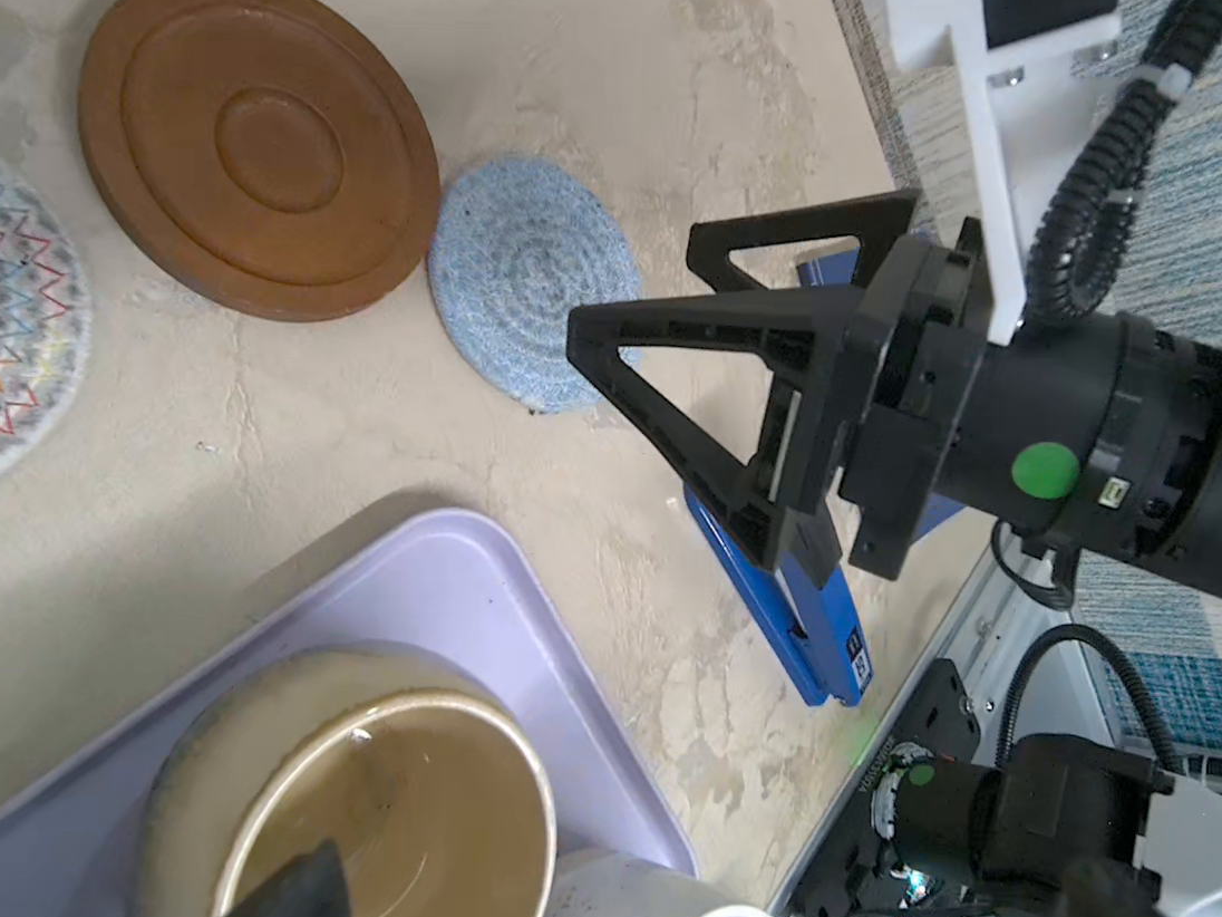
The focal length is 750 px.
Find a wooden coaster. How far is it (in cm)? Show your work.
Location: (253, 131)
Endpoints: (148, 254), (364, 38)
Size in pixels = sqrt((364 - 148)^2 + (254 - 38)^2) = 305 px
Physical size: about 10.7 cm
Depth = focal length * physical size / size in pixels = 750 * 10.7 / 305 = 26.3 cm
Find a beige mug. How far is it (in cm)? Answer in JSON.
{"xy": [462, 866], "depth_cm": 22.0}
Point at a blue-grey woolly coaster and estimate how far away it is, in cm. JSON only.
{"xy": [529, 252], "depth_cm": 32.0}
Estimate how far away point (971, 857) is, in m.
0.40
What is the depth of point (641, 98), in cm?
37.4
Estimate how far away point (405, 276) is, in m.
0.28
